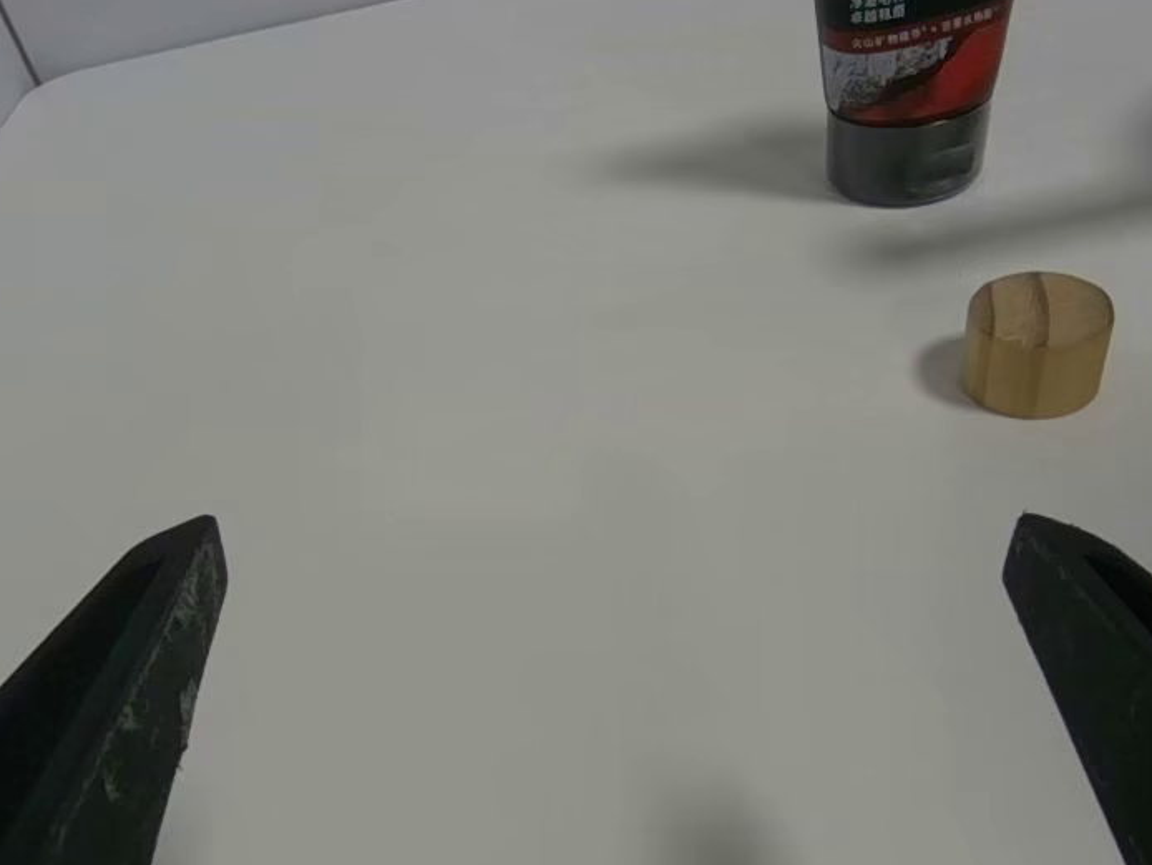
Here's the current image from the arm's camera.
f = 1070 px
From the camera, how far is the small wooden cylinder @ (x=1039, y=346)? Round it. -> About 10 in
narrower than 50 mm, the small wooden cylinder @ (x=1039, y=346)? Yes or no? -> Yes
